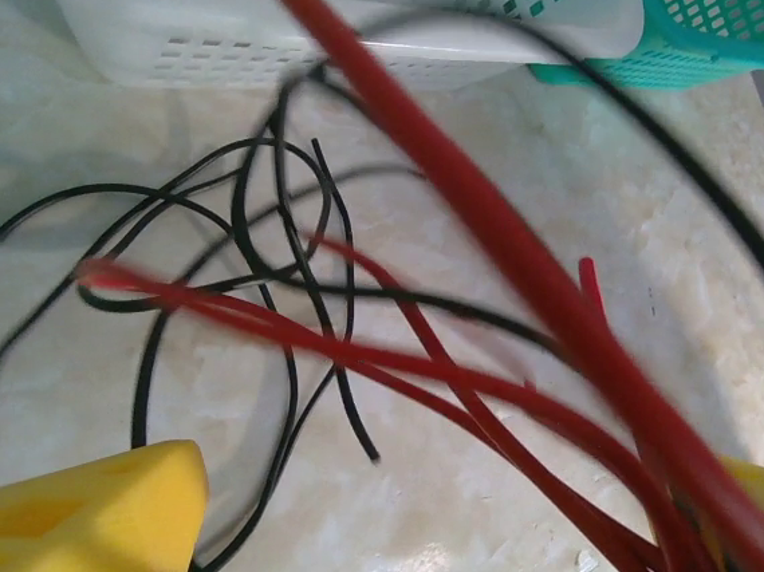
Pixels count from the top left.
**Lateral offset, tool tip to the white basket at [177, 19]?**
6.1 cm left.

**If the end effector travels 10 cm straight along where it's pointed, does it stop short of the white basket at [177, 19]? Return a boolean.**
false

**Vertically, in the tool's frame, how far is it from the tool tip's line to the white basket at [177, 19]?**
Looks like 7.3 cm up.

